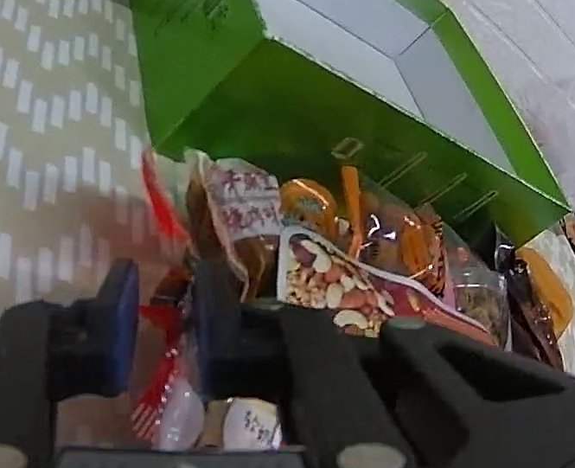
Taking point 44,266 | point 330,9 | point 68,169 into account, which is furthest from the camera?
point 330,9

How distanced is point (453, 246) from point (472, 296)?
0.091ft

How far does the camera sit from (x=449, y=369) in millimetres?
87

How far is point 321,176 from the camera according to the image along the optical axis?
286mm

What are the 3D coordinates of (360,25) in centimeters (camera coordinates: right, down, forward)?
(6.0, -16.2, 48.9)

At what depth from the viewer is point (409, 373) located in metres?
0.091

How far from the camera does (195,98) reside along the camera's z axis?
23.4 cm

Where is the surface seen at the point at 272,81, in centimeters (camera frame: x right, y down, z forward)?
(-0.5, -5.5, 23.1)

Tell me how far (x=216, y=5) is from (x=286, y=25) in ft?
0.602

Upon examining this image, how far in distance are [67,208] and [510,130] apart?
34.2 cm

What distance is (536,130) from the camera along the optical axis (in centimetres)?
111.5

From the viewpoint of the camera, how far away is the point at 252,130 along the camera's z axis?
251 mm

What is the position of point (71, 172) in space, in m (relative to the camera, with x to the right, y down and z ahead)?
(-0.074, -0.020, 0.212)

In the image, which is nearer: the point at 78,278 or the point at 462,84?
the point at 78,278

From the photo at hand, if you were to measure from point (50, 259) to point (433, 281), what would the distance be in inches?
6.32

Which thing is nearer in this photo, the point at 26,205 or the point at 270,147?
the point at 26,205

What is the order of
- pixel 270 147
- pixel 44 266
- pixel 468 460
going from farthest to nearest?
pixel 270 147
pixel 44 266
pixel 468 460

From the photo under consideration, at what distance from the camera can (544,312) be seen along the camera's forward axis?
14.09 inches

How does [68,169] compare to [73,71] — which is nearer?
[68,169]

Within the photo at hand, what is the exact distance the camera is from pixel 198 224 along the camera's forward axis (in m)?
0.216

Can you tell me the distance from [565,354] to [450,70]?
0.240m

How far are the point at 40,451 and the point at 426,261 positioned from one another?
0.224 m

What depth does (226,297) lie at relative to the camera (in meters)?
0.114
